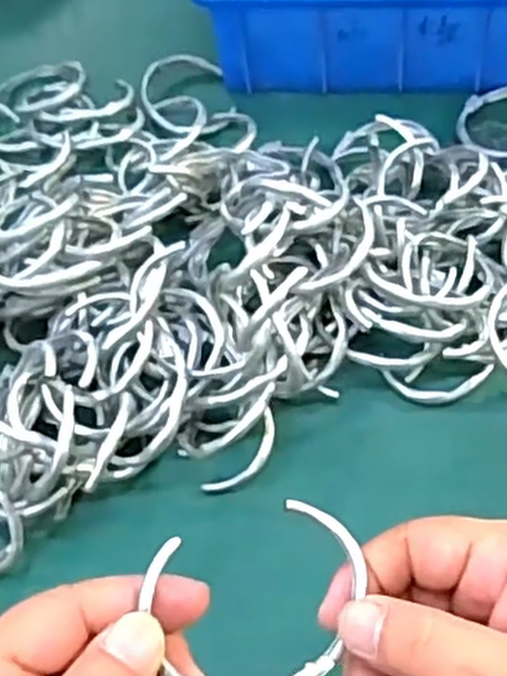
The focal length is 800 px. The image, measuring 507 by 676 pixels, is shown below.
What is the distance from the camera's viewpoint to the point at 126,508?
37.0 cm

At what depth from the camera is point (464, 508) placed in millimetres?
346

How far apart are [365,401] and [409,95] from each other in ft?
0.72

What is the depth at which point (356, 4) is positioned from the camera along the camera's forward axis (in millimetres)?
462

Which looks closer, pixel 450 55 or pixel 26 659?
pixel 26 659

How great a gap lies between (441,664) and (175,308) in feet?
0.73

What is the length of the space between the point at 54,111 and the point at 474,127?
9.76 inches

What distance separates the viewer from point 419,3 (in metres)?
0.46

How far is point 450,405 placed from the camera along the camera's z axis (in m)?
0.38

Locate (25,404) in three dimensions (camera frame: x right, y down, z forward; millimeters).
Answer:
(-103, 31, 377)

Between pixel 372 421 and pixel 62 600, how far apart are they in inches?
7.56

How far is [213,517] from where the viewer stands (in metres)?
0.36

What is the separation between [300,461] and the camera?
1.192 ft

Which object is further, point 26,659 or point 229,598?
point 229,598

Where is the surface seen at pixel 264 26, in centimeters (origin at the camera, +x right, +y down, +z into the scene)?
(0.7, -17.7, 47.8)

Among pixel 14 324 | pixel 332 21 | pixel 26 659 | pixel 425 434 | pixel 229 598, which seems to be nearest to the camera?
pixel 26 659

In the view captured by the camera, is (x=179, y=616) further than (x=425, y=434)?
No

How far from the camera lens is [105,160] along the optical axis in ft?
1.61

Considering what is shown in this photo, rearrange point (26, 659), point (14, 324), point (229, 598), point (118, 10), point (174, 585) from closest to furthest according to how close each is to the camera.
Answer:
1. point (26, 659)
2. point (174, 585)
3. point (229, 598)
4. point (14, 324)
5. point (118, 10)

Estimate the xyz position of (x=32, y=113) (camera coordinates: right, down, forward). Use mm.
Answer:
(-130, -132, 507)

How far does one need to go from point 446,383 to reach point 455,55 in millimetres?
214

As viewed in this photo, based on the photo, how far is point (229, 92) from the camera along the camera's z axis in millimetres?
516

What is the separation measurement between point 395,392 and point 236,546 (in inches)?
4.20
